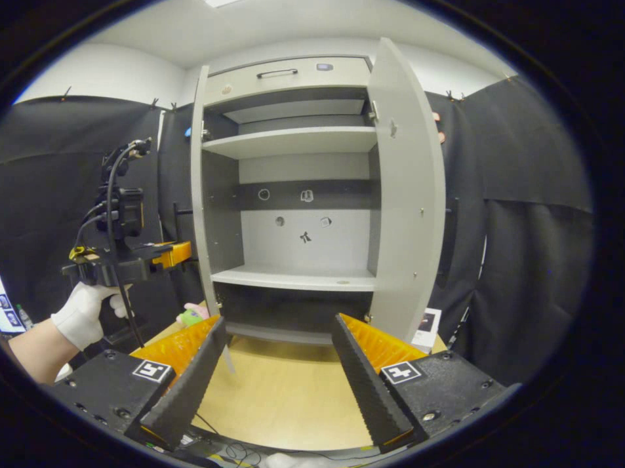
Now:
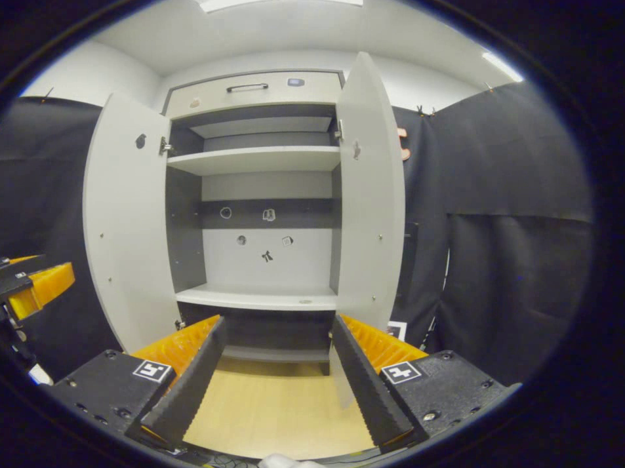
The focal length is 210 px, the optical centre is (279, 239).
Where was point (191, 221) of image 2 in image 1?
[229, 203]
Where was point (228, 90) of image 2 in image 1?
[258, 76]
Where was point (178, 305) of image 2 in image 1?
[214, 285]
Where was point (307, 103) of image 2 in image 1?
[339, 86]
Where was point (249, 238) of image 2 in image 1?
[287, 219]
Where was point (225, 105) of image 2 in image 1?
[257, 90]
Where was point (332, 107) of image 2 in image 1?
[363, 89]
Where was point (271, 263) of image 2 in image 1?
[310, 243]
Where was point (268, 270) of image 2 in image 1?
[306, 251]
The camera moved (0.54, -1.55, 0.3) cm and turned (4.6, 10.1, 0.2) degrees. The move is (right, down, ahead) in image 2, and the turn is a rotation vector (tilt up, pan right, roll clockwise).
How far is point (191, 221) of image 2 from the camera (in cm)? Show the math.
In image 1: (229, 203)
Lens distortion: small
Without the rotation = (229, 203) rotated by (-4.6, -10.1, -0.2) degrees = (188, 219)
Disparity in x = 188 - 191 = -3 px, too small to triangulate
Estimated depth ≈ 71.8 cm
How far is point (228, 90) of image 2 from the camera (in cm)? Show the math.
In image 1: (258, 76)
Lens distortion: too large to triangulate
Estimated depth ≈ 43.0 cm
